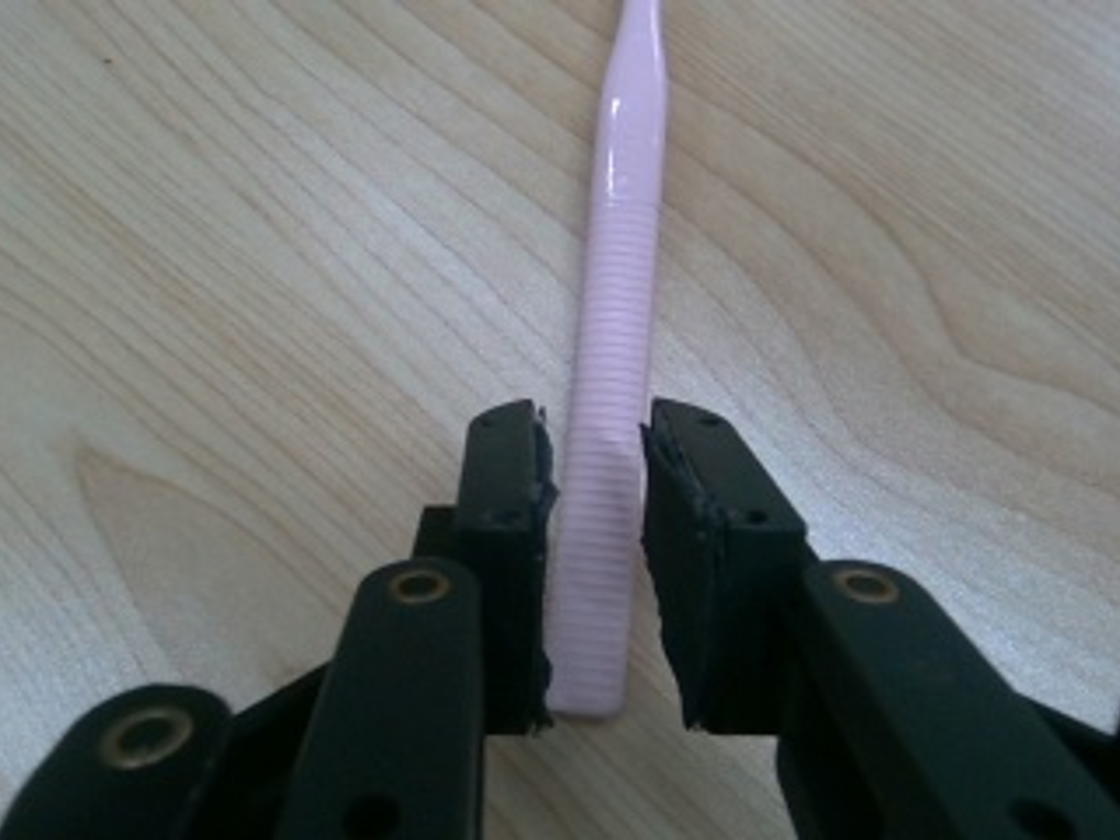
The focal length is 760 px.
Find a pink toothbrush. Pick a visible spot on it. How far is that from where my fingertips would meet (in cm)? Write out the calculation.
Where the fingertips would meet: at (586, 477), depth ≈ 11.2 cm
Pink toothbrush: at (617, 316), depth ≈ 13.3 cm
Ahead = object depth - fingertip depth = 13.3 - 11.2 = 2.1 cm
Right of the fingertips ≈ 0.7 cm
Down from the fingertips ≈ -2.7 cm
Total distance = sqrt(ahead^2 + right^2 + down^2) = sqrt(2.1^2 + 0.7^2 + (-2.7)^2) = 3.5 cm
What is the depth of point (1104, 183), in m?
0.139
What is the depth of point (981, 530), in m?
0.123
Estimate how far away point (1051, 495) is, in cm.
12.4
